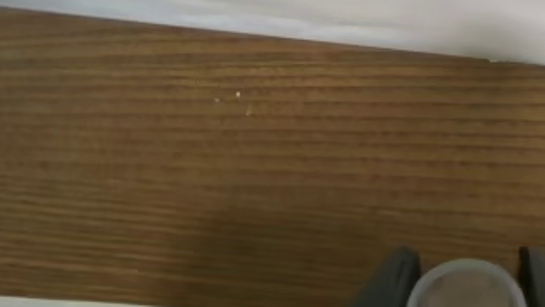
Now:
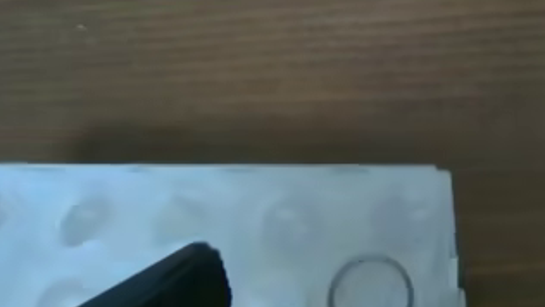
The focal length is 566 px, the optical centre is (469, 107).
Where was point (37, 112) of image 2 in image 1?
[187, 195]
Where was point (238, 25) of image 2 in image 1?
[424, 108]
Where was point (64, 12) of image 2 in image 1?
[221, 74]
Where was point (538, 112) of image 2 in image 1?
out of view
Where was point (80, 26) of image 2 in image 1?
[239, 93]
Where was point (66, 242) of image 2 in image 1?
out of view
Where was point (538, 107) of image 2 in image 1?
out of view
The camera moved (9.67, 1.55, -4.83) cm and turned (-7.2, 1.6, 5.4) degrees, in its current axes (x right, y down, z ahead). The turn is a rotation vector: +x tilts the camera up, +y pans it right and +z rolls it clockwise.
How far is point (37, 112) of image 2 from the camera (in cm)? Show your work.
Same point in image 1: (187, 195)
Lens distortion: too large to triangulate
Estimated depth ≈ 27.9 cm
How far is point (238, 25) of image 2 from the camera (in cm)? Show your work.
Same point in image 1: (424, 108)
Lens distortion: small
Corrected for the turn = (424, 108) rotated by (7.2, -1.6, -5.4) degrees = (405, 42)
Shift in x = 405 - 238 = 167 px
Pixels from centre = 405 - 469 = -64 px
Depth = (focal length * move right - pixels from centre * move ahead) / shift = (566 * 9.67 - (-64) * (-4.83)) / 167 = (5473.22 - 309.12) / 167 = 5164.1 / 167 = 30.9 cm
